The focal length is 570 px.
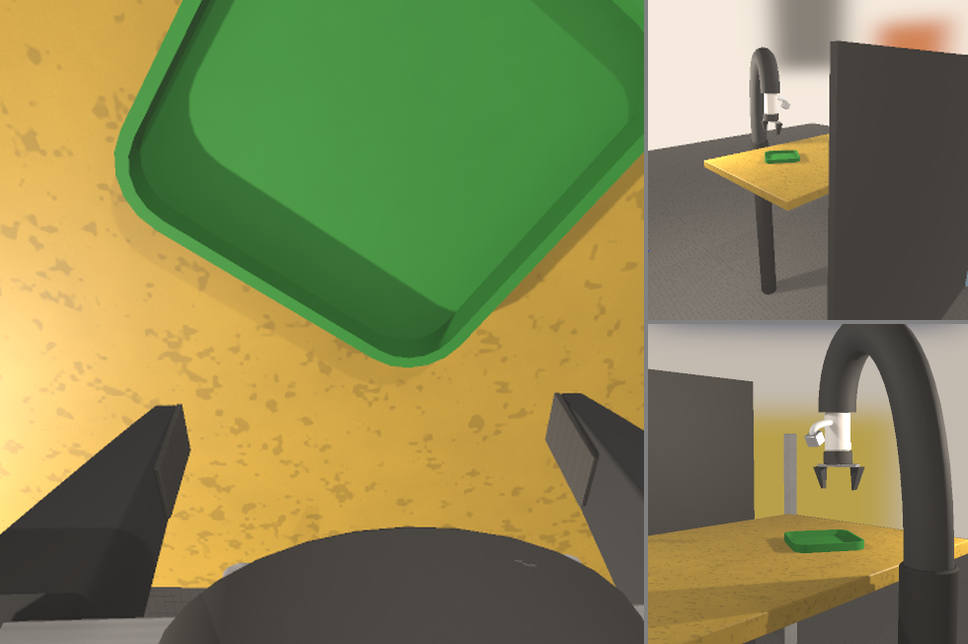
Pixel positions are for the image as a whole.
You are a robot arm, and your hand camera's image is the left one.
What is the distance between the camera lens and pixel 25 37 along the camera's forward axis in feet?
0.604

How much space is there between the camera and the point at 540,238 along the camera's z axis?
200 mm

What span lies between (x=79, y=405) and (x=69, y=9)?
0.158 m

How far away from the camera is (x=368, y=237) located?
0.695ft

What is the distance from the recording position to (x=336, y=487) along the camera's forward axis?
28.0 cm

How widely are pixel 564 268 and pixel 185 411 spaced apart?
170mm

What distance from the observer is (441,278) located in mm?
220

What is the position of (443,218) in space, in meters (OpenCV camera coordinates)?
(0.044, -0.037, 0.208)

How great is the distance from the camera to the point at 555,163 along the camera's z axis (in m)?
0.197

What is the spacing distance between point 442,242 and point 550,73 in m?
0.065

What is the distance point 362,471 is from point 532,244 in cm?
13.4

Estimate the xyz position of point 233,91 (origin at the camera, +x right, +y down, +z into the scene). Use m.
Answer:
(-0.029, -0.075, 0.188)

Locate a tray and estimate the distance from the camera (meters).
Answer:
(395,141), 0.195 meters

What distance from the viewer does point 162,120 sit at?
0.633ft

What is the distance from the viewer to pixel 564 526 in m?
0.290
